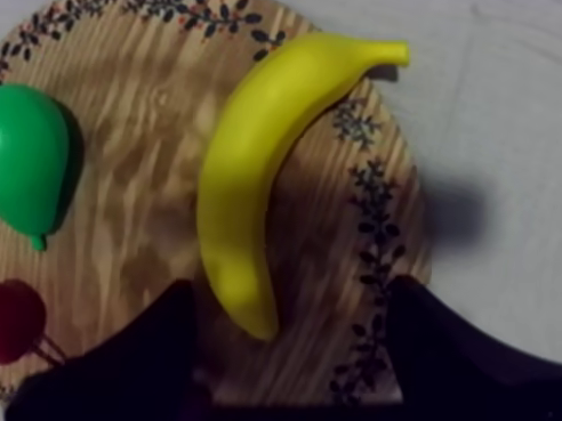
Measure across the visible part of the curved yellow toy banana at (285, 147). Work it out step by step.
True span ≈ 13.6 cm
Endpoints: (214, 293), (341, 35)
Span in the image = √((341 − 214)² + (293 − 35)²) = 288 px
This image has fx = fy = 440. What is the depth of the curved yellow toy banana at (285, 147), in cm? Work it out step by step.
Distance from the camera = focal length × true span / span in the image = 440 × 13.6 / 288 = 20.8 cm
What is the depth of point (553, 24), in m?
0.206
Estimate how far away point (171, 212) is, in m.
0.240
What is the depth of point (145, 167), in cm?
24.1
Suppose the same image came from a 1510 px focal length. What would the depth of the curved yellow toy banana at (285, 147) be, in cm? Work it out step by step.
Distance from the camera = focal length × true span / span in the image = 1510 × 13.6 / 288 = 71.3 cm
